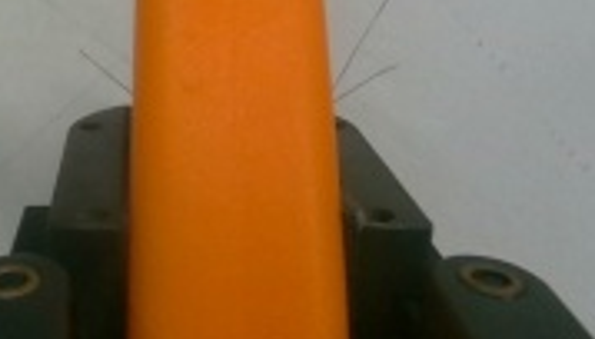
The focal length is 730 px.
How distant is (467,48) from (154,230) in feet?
0.547

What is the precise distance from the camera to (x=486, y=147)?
0.210 metres

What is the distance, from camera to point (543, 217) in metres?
0.204

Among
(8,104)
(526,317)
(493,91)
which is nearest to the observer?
(526,317)

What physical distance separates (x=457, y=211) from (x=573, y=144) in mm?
41

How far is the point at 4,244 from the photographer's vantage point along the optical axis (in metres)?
0.169

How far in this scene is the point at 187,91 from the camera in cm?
8.0

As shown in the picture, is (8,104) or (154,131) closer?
(154,131)

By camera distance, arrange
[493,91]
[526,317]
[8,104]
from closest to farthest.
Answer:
[526,317] → [8,104] → [493,91]

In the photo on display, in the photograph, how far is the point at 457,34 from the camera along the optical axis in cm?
22.5

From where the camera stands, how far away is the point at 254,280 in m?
0.075

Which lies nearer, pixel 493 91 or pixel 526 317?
pixel 526 317

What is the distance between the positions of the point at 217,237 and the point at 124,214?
1.2 centimetres

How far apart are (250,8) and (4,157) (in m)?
0.120

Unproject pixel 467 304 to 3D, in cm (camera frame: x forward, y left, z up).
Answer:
(7.3, -1.5, -1.2)

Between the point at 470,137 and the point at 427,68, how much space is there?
0.078ft

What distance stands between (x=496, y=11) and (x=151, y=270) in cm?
18.4

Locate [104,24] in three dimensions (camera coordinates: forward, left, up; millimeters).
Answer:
(203, 56, 42)

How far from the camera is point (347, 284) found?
0.081 m

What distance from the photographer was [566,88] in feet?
0.734

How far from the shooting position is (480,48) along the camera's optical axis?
225 mm

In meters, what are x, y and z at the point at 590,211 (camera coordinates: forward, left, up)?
(0.207, -0.073, -0.010)
